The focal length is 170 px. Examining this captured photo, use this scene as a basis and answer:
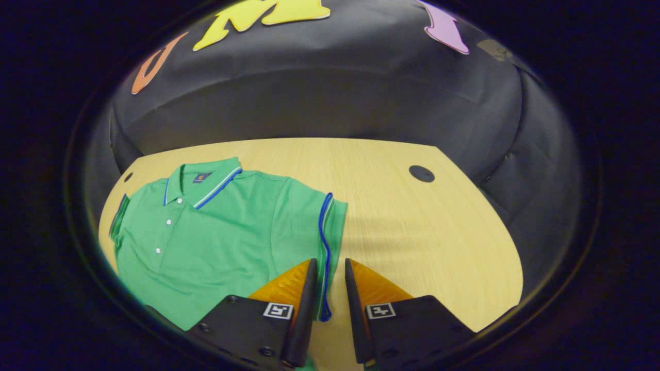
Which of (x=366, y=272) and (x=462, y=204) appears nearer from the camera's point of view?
(x=366, y=272)

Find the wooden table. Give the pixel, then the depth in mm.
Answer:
(413, 226), 188 mm

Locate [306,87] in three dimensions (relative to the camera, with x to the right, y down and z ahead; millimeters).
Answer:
(-51, -245, 282)

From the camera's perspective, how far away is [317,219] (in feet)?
0.64

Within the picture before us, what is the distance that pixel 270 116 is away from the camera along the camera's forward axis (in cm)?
33.0

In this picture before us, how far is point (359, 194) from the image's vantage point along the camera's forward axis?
23.4 centimetres

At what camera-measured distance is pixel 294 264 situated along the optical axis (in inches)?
5.69

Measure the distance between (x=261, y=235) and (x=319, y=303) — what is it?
0.336ft

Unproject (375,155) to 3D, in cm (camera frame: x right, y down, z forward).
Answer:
(9.3, -8.1, 33.0)

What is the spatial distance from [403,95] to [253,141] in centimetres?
38.4

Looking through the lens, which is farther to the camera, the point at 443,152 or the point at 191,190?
the point at 443,152

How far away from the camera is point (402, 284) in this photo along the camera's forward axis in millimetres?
126

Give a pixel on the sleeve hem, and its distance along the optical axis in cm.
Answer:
(331, 240), 17.1 cm

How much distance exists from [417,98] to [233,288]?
502mm

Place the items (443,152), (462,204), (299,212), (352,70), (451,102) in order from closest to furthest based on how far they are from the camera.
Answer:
(299,212), (462,204), (352,70), (451,102), (443,152)

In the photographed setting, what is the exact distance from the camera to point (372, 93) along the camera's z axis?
30.0 cm

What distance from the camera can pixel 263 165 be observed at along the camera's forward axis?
0.922ft

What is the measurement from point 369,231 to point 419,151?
316 millimetres

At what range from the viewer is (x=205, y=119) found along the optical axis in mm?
295
